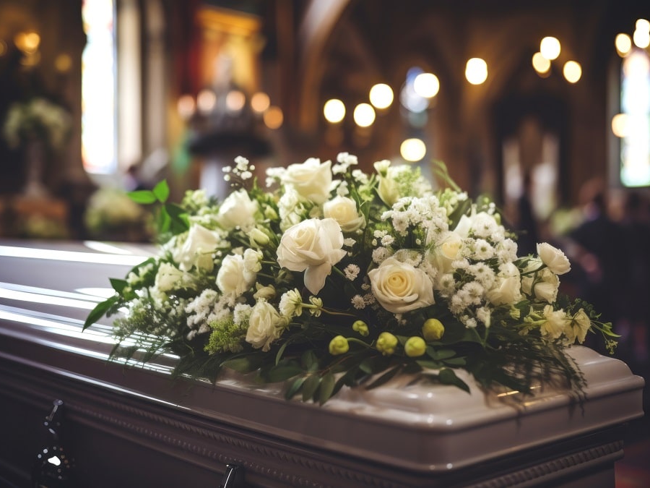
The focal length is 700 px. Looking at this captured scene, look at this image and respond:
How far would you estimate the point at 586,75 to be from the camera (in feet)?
45.0

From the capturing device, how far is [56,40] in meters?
10.4

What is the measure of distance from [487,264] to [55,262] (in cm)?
170

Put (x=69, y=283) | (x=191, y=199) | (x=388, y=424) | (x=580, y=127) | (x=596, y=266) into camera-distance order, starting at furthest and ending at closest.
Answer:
(x=580, y=127), (x=596, y=266), (x=69, y=283), (x=191, y=199), (x=388, y=424)

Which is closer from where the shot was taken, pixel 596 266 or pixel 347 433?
pixel 347 433

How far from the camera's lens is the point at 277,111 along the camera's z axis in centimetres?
1328

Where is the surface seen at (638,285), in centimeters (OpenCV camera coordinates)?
(378, 50, 845)

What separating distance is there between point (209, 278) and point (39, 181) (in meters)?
8.64

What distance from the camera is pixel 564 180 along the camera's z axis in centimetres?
1574

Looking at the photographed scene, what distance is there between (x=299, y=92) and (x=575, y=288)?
6869 millimetres

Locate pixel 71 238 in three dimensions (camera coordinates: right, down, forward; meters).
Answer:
(-3.31, -0.08, 9.08)

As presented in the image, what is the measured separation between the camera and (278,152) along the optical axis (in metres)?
13.1

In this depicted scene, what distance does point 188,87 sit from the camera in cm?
1264

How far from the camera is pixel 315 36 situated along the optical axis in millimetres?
12827

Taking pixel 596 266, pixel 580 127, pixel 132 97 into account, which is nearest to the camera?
pixel 596 266

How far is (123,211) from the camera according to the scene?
7.72 metres

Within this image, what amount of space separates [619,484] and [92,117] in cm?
1095

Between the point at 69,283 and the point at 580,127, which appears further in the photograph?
the point at 580,127

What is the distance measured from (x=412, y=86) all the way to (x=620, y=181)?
5.93 m

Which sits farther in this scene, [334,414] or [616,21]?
[616,21]

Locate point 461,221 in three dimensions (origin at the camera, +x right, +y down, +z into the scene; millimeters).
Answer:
(274, -45, 1399)

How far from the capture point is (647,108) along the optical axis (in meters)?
14.7

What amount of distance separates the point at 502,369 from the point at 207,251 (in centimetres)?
65
